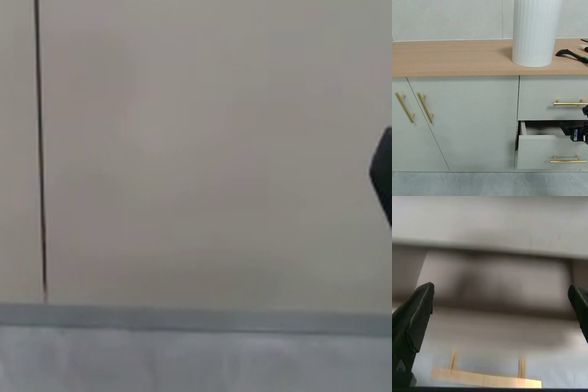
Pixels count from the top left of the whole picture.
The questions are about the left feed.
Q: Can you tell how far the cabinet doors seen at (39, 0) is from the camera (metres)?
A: The camera is 0.516 m from the cabinet doors seen at (39, 0).
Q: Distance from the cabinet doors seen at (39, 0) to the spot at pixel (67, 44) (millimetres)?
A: Close to 40 mm.
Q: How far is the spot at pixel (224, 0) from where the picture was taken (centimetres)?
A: Close to 53.6 cm.
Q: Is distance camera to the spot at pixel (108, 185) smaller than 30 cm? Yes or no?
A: No.
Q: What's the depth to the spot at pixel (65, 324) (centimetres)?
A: 88.7 cm, roughly.
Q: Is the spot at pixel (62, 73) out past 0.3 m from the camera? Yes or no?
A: Yes.
